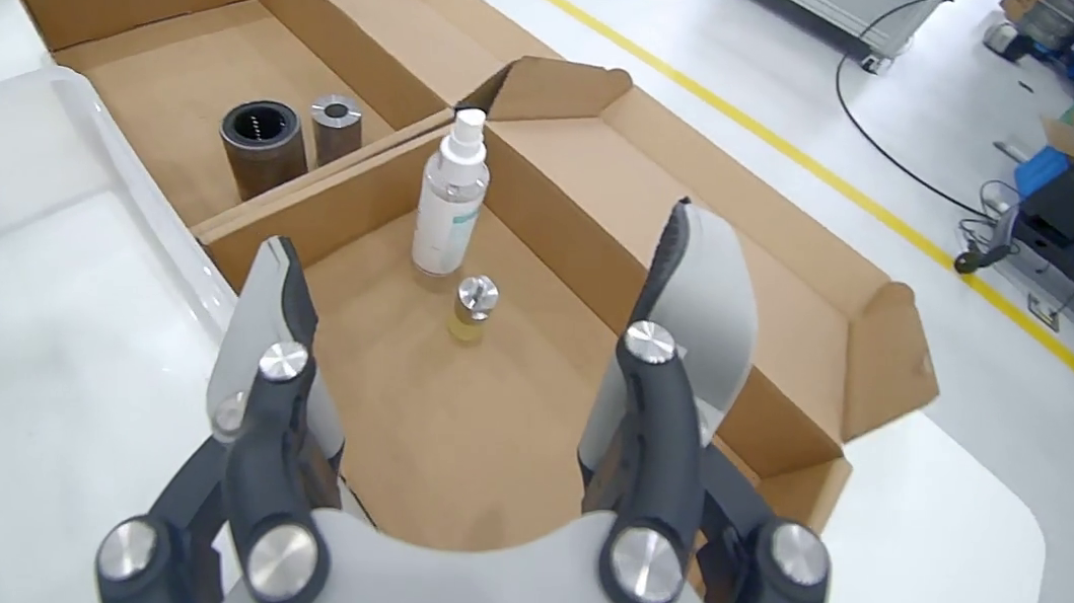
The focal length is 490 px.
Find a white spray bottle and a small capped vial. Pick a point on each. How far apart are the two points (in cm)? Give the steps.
White spray bottle: at (452, 199), depth ≈ 29.2 cm
Small capped vial: at (473, 309), depth ≈ 30.3 cm
Offset in the image plane ≈ 6.9 cm
Depth offset = 30.3 - 29.2 = 1.1 cm
Total distance = sqrt(offset in the image plane^2 + depth offset^2) = sqrt(6.9^2 + 1.1^2) = 7.0 cm
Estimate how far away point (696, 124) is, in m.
1.68
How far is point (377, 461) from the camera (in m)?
0.28
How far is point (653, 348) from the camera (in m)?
0.09
